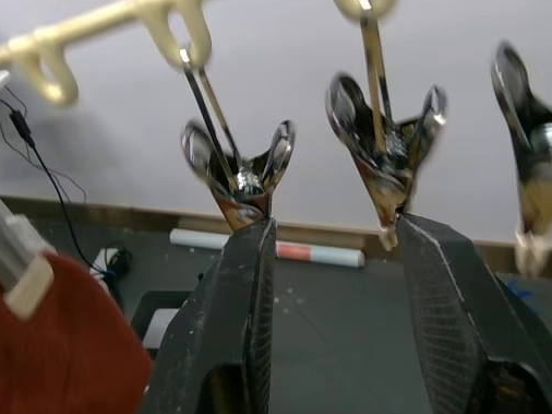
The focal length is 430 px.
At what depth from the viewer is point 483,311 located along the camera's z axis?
0.214 ft

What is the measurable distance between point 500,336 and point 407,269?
0.117 feet

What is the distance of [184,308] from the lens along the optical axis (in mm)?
74

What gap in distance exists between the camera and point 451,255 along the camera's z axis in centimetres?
7.7

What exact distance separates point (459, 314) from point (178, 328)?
1.76 inches

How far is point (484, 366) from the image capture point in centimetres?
6.0

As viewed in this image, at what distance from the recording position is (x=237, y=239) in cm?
8.8

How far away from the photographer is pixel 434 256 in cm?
8.0

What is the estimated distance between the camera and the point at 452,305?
0.231ft

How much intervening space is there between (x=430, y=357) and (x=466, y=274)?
19 millimetres

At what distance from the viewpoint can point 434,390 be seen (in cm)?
7.9

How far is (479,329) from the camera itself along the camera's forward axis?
0.206 ft

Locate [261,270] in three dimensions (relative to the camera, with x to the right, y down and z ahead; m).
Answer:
(-0.003, 0.011, 0.079)

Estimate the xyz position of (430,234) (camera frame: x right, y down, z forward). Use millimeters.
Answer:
(31, 5, 85)

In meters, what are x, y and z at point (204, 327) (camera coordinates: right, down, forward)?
(-0.011, 0.018, 0.067)
